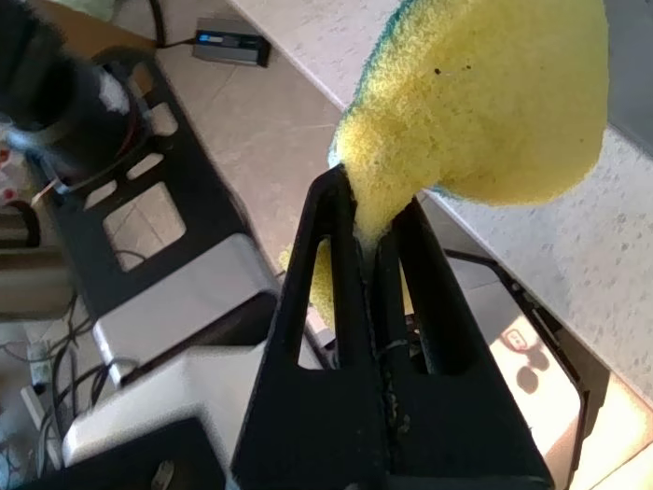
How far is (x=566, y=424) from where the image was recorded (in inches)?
38.13

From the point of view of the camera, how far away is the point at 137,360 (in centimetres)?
47.7

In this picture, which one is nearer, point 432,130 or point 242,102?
point 432,130

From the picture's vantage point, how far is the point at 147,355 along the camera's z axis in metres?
0.476

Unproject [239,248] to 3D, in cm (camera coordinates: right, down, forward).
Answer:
(-7.1, 0.3, 48.3)

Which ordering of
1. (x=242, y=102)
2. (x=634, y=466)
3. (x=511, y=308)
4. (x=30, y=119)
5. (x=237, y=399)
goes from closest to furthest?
1. (x=237, y=399)
2. (x=30, y=119)
3. (x=511, y=308)
4. (x=634, y=466)
5. (x=242, y=102)

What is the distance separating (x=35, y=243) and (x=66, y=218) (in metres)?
1.489

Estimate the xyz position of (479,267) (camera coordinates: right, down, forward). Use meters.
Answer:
(0.258, 0.037, 1.031)

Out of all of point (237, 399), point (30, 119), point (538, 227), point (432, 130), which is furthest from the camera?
point (30, 119)

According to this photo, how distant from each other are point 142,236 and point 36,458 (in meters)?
1.727

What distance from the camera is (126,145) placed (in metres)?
0.510

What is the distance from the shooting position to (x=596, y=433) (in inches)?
47.15

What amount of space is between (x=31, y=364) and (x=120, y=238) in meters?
1.714

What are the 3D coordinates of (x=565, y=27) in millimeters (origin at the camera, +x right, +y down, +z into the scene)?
(50, -45, 124)

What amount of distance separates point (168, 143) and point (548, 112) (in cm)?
44.3

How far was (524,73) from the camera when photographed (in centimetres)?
12.0

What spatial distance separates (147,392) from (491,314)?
2.812ft

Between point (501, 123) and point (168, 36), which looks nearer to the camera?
point (501, 123)

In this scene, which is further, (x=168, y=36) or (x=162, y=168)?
(x=168, y=36)

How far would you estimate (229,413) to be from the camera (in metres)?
0.241

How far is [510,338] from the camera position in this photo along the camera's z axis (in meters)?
1.006

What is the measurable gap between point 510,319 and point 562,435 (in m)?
0.192

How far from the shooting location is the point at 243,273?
0.475m
